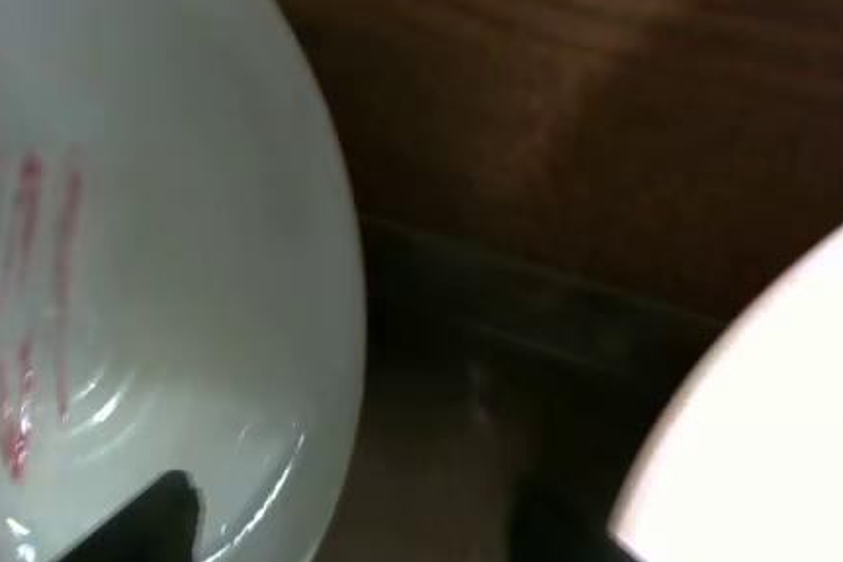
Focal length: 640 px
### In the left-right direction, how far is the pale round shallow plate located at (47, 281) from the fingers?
Left by 6.6 cm.

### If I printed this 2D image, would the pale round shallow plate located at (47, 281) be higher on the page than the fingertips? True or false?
True.

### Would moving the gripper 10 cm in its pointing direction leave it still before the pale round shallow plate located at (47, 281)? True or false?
False.

